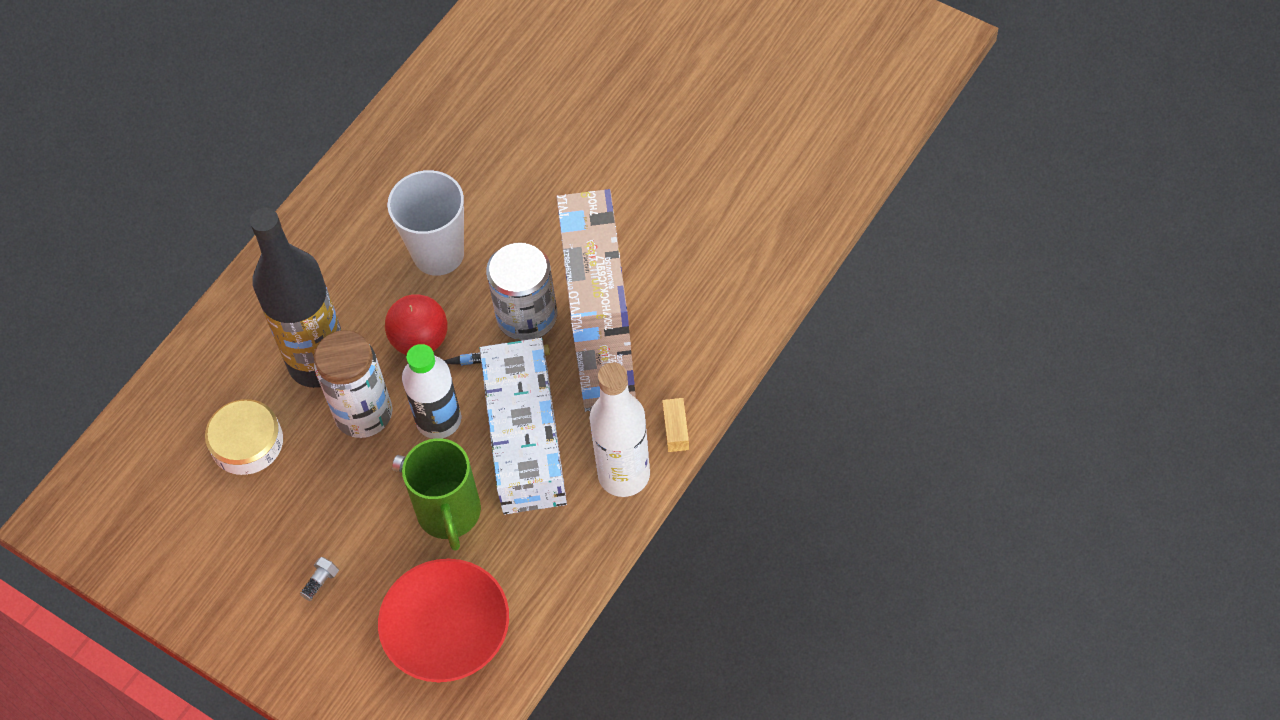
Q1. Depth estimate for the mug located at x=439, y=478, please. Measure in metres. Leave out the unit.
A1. 2.2

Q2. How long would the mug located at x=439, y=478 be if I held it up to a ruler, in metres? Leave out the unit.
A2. 0.1

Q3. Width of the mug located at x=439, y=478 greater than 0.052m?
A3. yes

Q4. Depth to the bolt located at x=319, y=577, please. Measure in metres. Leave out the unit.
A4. 2.1

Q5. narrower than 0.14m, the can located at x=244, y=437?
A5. yes

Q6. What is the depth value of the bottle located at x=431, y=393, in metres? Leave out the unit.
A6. 2.1

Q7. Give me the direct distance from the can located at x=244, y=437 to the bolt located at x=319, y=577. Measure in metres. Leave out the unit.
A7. 0.2

